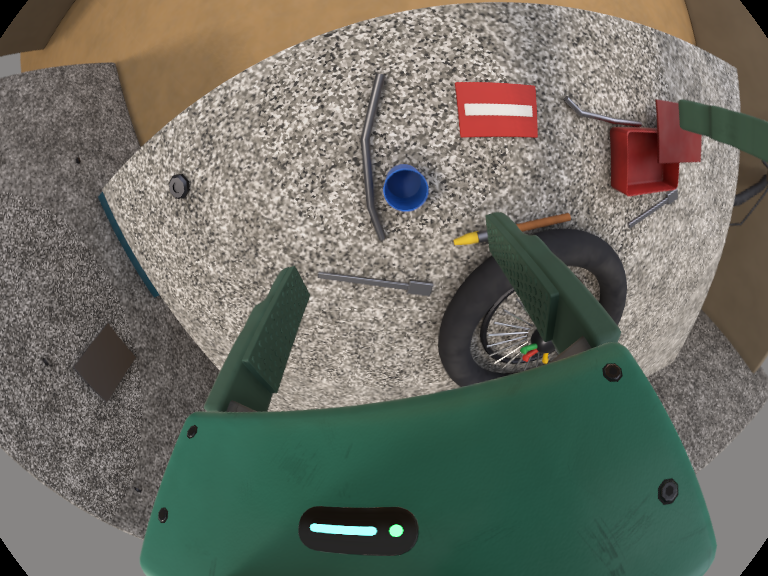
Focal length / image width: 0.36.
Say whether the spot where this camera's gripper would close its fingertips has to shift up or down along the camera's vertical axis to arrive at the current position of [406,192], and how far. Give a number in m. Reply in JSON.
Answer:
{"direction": "up", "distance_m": 0.128}

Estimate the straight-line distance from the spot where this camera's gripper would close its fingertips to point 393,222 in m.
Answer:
0.31

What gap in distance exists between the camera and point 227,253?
0.47 meters

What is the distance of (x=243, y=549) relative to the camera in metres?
0.03

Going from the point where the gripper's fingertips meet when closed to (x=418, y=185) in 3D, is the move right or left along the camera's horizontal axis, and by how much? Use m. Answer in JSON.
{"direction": "right", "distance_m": 0.048}

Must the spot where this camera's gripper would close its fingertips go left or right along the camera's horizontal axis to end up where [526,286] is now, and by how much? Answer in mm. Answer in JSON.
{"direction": "right", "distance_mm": 49}

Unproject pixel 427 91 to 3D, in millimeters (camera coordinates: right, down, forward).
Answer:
(61, -278, 318)

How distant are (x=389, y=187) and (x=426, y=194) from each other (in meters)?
0.07

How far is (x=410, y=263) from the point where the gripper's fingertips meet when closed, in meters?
0.34

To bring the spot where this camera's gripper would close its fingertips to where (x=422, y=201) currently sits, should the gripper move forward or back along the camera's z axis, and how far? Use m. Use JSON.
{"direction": "forward", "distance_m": 0.215}

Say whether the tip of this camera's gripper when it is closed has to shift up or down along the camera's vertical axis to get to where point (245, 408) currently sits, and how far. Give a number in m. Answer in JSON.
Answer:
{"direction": "down", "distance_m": 0.055}

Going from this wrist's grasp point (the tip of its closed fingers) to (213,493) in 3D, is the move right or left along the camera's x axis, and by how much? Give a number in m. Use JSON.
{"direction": "left", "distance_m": 0.038}

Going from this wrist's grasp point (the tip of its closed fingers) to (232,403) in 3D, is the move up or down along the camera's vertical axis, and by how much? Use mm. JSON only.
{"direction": "down", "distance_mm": 56}

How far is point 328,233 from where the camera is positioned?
449mm

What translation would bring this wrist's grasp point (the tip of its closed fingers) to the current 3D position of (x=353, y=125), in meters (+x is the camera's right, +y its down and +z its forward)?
(-0.048, -0.218, 0.204)

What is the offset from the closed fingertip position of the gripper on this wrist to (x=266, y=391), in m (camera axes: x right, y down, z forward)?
(-0.052, 0.059, -0.044)

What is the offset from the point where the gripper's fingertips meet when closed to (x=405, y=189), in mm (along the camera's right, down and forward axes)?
(29, -132, 252)

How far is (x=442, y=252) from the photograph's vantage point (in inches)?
18.39

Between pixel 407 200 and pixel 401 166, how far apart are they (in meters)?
0.06

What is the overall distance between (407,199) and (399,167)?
2.32 inches
